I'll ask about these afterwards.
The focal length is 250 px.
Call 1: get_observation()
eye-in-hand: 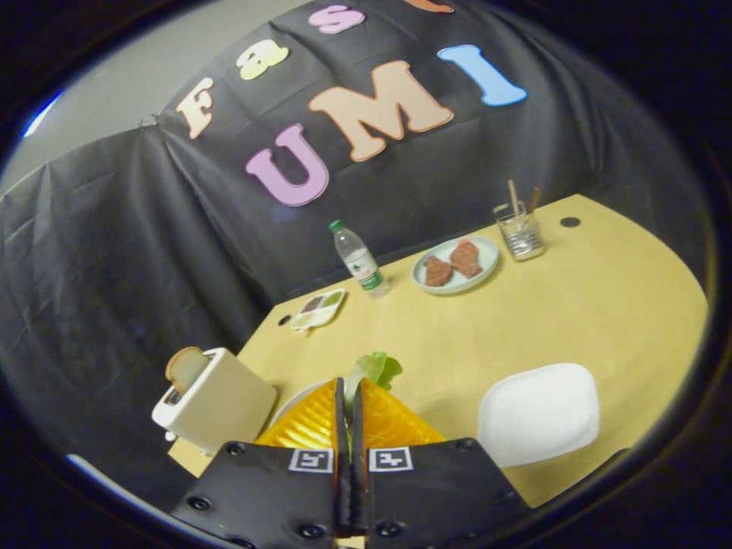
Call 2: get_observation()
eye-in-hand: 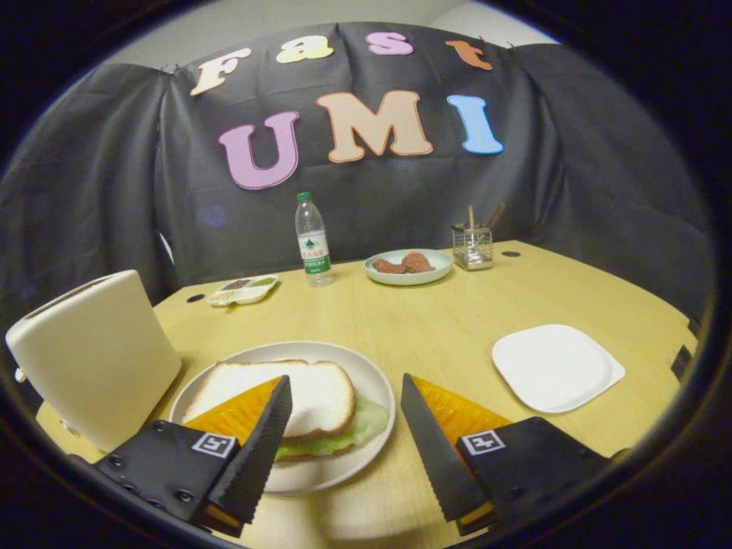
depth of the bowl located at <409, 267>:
59 centimetres.
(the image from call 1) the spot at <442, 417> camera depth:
27 centimetres.
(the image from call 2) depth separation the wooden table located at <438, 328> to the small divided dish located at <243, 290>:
20 centimetres.
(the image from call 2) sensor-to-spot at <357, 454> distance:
13 centimetres.
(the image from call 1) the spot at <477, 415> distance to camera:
24 centimetres.
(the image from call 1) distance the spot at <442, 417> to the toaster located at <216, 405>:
35 centimetres.
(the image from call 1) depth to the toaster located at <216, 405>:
30 centimetres.
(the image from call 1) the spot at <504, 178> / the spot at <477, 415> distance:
76 centimetres.
